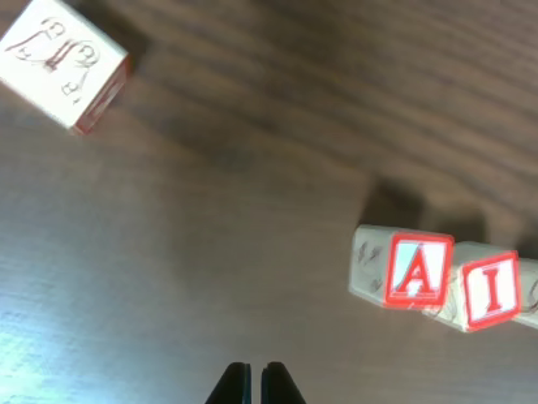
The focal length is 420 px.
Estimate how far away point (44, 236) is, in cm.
16.2
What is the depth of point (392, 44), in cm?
19.1
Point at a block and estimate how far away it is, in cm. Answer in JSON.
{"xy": [401, 258], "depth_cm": 16.8}
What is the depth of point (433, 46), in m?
0.20
